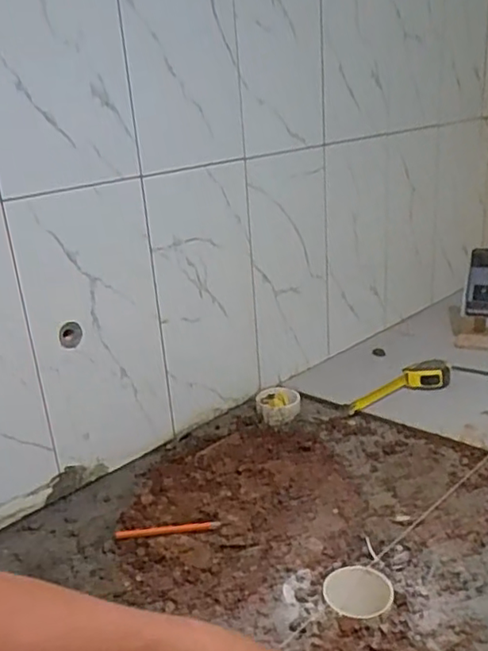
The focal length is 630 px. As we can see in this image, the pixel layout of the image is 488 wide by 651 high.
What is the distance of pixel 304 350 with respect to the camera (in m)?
1.492

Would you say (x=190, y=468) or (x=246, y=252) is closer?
(x=190, y=468)

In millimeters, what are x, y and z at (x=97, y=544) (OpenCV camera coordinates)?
(-230, 344, 969)

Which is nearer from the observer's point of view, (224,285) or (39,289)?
(39,289)

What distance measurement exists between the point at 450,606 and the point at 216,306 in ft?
2.254

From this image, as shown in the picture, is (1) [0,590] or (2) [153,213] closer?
(1) [0,590]

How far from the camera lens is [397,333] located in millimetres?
1732

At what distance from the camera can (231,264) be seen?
4.086 ft

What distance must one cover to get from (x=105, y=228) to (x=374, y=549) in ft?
2.145

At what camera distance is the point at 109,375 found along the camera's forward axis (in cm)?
111.2

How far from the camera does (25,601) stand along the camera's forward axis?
0.353m

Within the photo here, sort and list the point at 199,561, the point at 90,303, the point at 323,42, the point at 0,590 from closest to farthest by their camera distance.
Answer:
the point at 0,590, the point at 199,561, the point at 90,303, the point at 323,42

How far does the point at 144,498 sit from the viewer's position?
1062mm

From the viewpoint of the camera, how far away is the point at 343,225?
4.956ft

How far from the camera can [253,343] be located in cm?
133.3

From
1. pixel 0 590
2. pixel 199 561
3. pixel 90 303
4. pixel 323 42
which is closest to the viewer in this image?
pixel 0 590

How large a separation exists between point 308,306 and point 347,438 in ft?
1.246

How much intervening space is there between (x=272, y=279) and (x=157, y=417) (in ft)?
1.285

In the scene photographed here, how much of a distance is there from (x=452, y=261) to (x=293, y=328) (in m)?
0.660

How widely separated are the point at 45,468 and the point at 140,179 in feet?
1.662

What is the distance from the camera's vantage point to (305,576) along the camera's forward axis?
2.851 ft

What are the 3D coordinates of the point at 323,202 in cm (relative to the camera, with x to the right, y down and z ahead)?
(17.7, -27.4, 144.5)

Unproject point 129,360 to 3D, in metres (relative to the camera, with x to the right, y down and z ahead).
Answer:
(-0.207, 0.063, 1.134)
